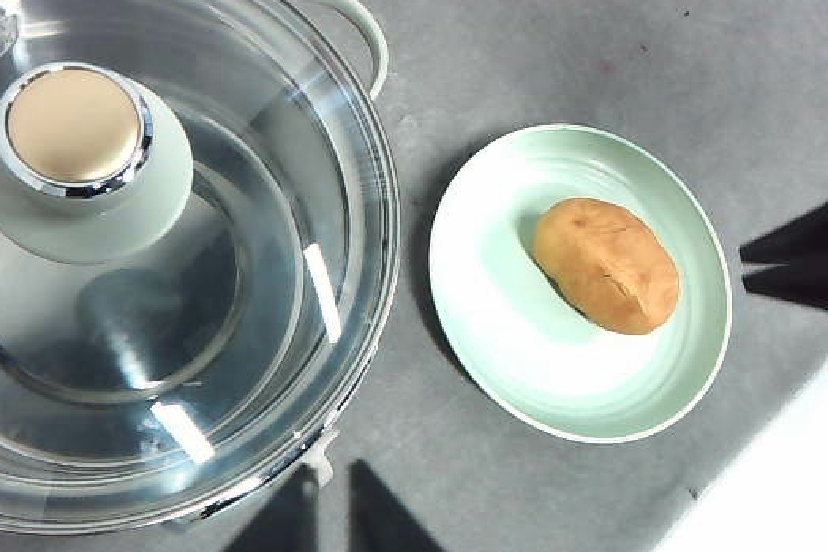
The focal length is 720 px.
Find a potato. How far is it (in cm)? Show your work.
Pixel: (604, 258)
Edge pixels: (552, 208), (664, 320)
Span in pixels = √((664 - 552)² + (320 - 208)²) = 158 px
Physical span ≈ 9.4 cm
Distance from the camera = focal length × physical span / span in pixels = 720 × 9.4 / 158 = 42.8 cm
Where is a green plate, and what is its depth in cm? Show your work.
Pixel: (583, 381)
Edge pixels: (463, 166), (698, 401)
Span in pixels = √((698 - 463)² + (401 - 166)²) = 332 px
Physical span ≈ 20.6 cm
Distance from the camera = focal length × physical span / span in pixels = 720 × 20.6 / 332 = 44.7 cm
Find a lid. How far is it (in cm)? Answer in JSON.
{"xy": [75, 372], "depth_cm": 36.1}
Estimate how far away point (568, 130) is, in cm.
47.0
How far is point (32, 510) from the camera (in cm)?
24.7
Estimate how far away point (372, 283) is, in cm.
30.0
